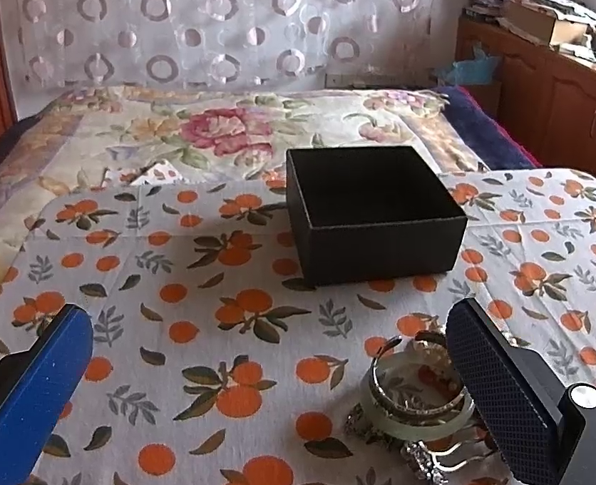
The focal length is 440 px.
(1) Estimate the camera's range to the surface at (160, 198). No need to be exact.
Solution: Approximately 0.4 meters
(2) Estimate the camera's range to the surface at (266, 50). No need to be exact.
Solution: Approximately 2.0 meters
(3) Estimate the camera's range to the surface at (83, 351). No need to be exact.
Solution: Approximately 0.1 meters
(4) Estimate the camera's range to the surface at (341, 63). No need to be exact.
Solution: Approximately 2.1 meters
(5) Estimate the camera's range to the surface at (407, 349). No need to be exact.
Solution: Approximately 0.3 meters
